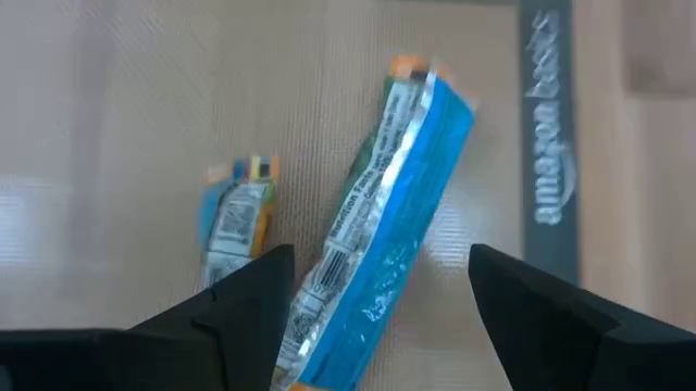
* **the bright blue bar near [393, 217] gripper-relative location:** right: 0.6 cm; up: 0.4 cm; forward: 2.1 cm
